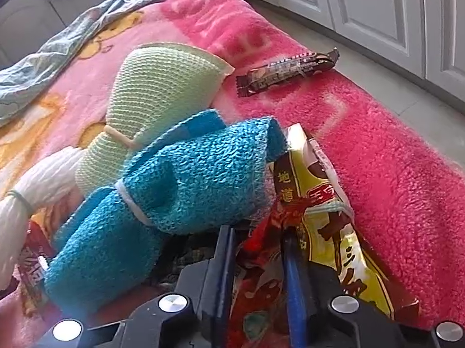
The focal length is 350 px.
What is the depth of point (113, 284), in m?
0.167
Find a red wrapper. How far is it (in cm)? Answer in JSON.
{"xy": [249, 301], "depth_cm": 12.1}
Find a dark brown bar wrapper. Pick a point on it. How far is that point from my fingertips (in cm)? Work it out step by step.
Where the fingertips would meet: pixel (260, 248), depth ≈ 12.9 cm
Dark brown bar wrapper: pixel (289, 71), depth ≈ 25.8 cm
Ahead = object depth - fingertip depth = 25.8 - 12.9 = 12.9 cm
Right of the fingertips ≈ 2.3 cm
Down from the fingertips ≈ -9.9 cm
Straight-line distance = √(ahead² + right² + down²) = √(12.9² + 2.3² + (-9.9)²) = 16.4 cm
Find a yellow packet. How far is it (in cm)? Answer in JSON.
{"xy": [328, 233], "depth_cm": 14.9}
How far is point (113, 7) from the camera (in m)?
0.570
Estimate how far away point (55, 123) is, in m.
0.360
